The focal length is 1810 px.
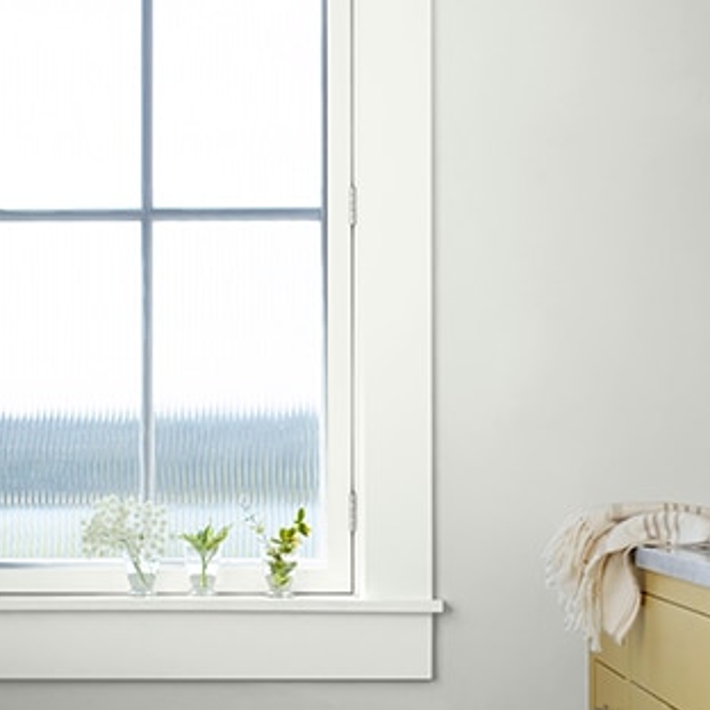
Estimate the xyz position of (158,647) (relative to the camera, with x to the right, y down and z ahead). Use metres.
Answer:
(-0.38, 0.56, 3.44)

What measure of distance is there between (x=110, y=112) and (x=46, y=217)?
0.81 feet

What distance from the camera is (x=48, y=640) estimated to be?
11.3ft

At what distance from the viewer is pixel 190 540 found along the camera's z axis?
11.3ft

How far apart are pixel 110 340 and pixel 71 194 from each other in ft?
0.99

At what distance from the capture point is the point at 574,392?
3.52 m

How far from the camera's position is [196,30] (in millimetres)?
3621

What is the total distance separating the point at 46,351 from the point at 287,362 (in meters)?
0.48

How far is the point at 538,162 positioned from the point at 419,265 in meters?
0.31

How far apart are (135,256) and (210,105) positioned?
0.34 metres

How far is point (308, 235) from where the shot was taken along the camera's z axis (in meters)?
3.60

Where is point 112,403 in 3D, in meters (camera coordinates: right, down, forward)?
(-0.48, 0.10, 3.55)

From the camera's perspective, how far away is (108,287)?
3576 millimetres

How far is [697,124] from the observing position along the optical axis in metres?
3.55

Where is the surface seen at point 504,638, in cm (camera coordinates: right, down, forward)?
(29, 55, 350)

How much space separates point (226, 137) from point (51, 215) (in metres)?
0.38

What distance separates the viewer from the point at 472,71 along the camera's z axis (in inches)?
139

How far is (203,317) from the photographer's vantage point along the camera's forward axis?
358 centimetres
